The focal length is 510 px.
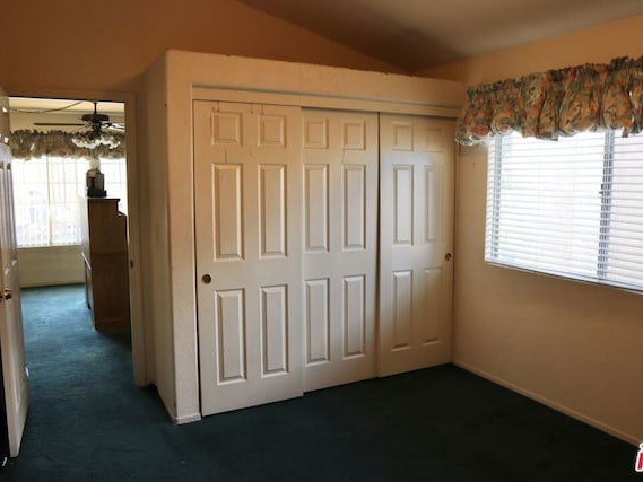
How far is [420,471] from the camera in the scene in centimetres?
260

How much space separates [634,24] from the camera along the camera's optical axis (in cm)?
272

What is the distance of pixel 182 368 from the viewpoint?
3100 mm

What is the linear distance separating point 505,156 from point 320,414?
2122 millimetres

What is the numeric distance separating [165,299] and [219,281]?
0.37 meters

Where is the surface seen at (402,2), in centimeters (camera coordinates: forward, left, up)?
(323, -51, 150)

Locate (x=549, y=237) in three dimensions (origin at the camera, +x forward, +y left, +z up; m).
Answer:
(3.21, -1.44, 0.02)

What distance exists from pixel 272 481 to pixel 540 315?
6.51 feet

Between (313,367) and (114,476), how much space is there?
141 cm

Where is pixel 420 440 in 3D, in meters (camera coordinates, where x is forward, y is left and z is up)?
(2.90, -0.57, -1.14)

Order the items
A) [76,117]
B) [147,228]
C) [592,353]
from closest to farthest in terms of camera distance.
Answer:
[592,353] → [147,228] → [76,117]

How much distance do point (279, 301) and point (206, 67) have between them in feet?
4.95

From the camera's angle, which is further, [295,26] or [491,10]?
[295,26]

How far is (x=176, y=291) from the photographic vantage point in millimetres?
3056

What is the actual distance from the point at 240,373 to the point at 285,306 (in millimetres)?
509

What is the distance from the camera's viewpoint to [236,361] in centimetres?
327

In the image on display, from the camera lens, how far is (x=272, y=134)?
10.6ft

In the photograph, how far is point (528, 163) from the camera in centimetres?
333

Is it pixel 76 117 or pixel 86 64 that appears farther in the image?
pixel 76 117

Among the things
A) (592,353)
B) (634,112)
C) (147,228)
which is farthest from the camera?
(147,228)

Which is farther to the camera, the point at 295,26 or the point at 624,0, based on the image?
the point at 295,26

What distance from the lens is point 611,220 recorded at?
2.87 meters

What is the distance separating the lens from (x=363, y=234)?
12.0 feet
